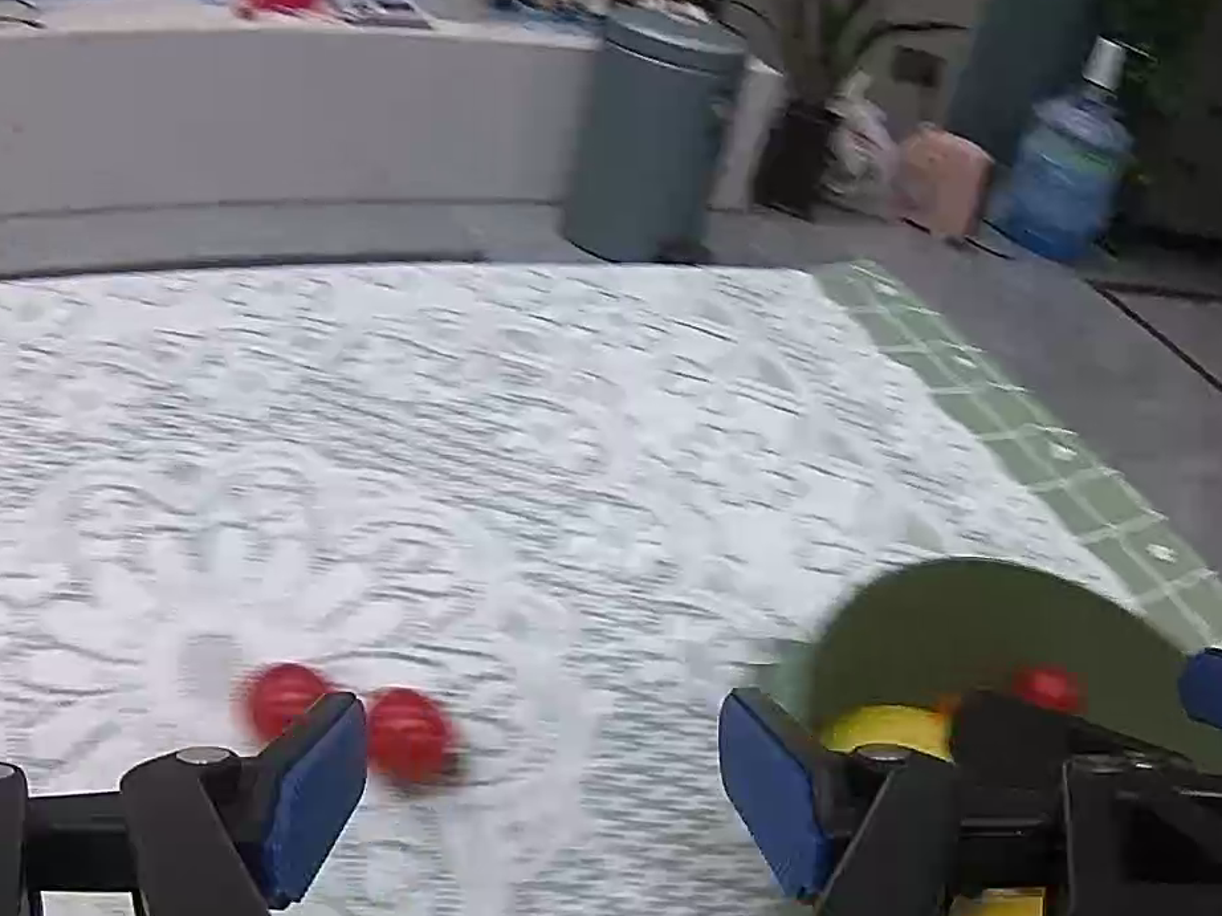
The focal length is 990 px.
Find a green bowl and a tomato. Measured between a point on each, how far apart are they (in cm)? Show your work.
Green bowl: pixel (937, 629), depth: about 32.5 cm
Tomato: pixel (407, 729), depth: about 30.0 cm
Offset across the image: about 18.2 cm
Depth offset = 32.5 - 30.0 = 2.5 cm
Total distance = sqrt(offset across the image^2 + depth offset^2) = sqrt(18.2^2 + 2.5^2) = 18.4 cm
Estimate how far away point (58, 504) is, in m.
0.38
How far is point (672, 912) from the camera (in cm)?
28.9
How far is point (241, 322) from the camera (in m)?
0.51
